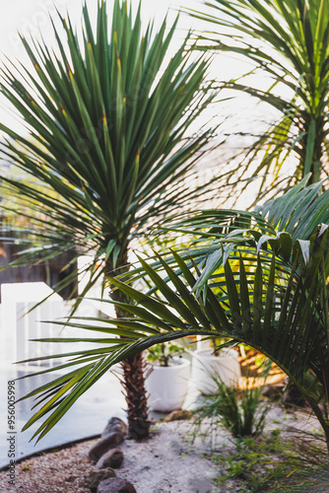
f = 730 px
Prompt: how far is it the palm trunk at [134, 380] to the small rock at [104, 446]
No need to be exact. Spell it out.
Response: forty-five centimetres

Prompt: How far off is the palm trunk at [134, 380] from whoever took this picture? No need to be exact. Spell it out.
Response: four hundred sixty-nine centimetres

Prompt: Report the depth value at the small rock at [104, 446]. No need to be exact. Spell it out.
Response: four hundred fifty-six centimetres

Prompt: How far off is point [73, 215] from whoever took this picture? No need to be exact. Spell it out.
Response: four hundred forty-four centimetres

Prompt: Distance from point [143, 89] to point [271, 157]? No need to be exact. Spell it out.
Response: one hundred ten centimetres

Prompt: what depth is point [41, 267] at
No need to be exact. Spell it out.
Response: four hundred seventy centimetres

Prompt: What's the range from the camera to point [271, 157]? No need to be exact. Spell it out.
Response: four hundred ninety-one centimetres

